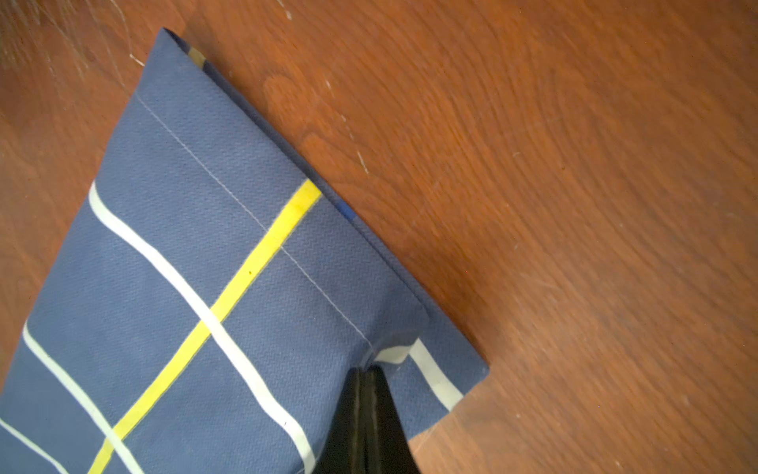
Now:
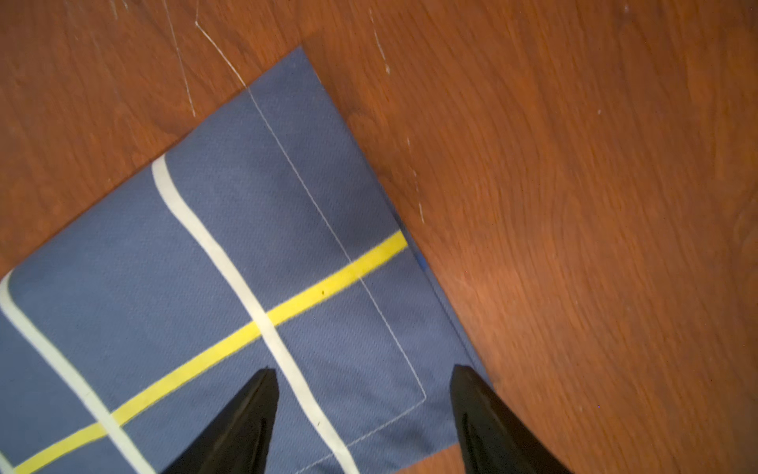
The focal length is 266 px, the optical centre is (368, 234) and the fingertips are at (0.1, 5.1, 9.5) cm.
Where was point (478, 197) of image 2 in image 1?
[427, 119]
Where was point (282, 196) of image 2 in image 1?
[183, 179]
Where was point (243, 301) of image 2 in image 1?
[188, 301]
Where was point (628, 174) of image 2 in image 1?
out of view
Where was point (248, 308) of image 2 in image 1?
[194, 307]
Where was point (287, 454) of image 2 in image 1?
[262, 464]
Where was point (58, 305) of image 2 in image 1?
[57, 332]
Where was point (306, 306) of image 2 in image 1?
[241, 293]
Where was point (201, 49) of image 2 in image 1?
[137, 76]
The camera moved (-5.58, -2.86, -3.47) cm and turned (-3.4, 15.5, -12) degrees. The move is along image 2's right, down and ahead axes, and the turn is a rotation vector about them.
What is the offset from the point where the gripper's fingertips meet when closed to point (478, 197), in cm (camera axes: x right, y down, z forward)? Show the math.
Same point in image 1: (427, 119)
Lens distortion: small
Without the rotation = (427, 119) rotated by (3.4, -15.5, 12) degrees = (379, 112)
Parallax in x = 379 - 478 = -99 px
Pixels from centre = 379 - 368 = 11 px
Depth = (focal length * move right - pixels from centre * move ahead) / parallax = (266 * (-5.58) - 11 * (-3.47)) / (-99) = (-1484.28 - (-38.17)) / (-99) = -1446.11 / (-99) = 14.6 cm
Right of the camera = (x - centre x) * depth / focal length = (478 - 368) * 14.6 / 266 = 6.0 cm
Down from the camera = (y - centre y) * depth / focal length = (197 - 234) * 14.6 / 266 = -2.0 cm
Offset = (right, down, depth) - fingertips = (6.0, -2.0, 14.6) - (0.1, 5.1, 9.5) = (5.9, -7.1, 5.1) cm
Is that point where the fingertips would close? no
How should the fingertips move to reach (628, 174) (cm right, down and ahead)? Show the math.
Same point in image 1: out of view, so can't triangulate
Depth ≈ 13.8 cm
Right of the camera ≈ 13.5 cm
Down from the camera ≈ -2.9 cm
Offset = (right, down, depth) - fingertips = (13.5, -2.9, 13.8) - (0.1, 5.1, 9.5) = (13.4, -8.0, 4.3) cm
Is that point where the fingertips would close? no
